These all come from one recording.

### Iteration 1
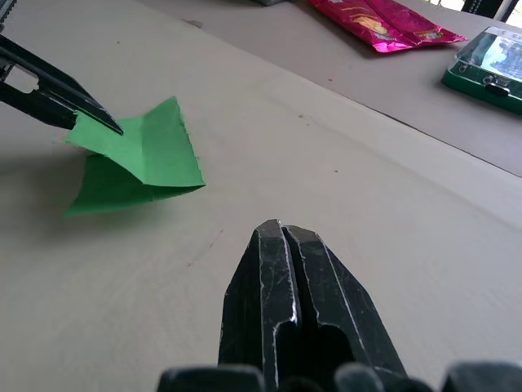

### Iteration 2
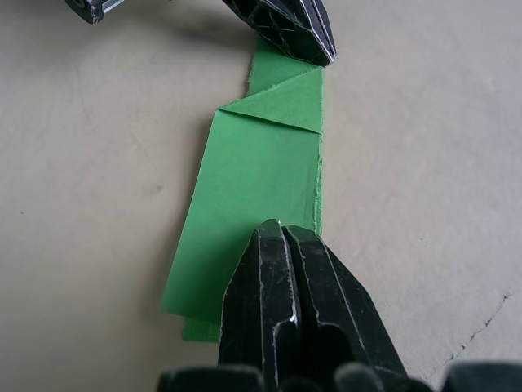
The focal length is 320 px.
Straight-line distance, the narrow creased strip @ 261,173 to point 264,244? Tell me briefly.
Just about 3.7 cm.
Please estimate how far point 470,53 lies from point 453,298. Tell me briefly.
It's about 12.1 cm.
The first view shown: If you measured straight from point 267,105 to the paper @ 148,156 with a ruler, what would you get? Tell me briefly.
12.6 cm
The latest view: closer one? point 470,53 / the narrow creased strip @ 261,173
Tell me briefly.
I'd say the narrow creased strip @ 261,173.
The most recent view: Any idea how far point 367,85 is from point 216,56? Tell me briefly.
My estimate is 7.1 cm.
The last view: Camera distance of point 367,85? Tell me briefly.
About 14.1 cm.
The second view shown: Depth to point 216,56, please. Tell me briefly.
Roughly 14.7 cm.
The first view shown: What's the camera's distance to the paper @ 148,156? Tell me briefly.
21.1 cm.
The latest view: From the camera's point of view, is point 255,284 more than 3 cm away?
yes
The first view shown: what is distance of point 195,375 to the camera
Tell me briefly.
Estimated at 4.7 cm.
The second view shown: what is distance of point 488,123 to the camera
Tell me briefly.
It's 13.5 cm away.
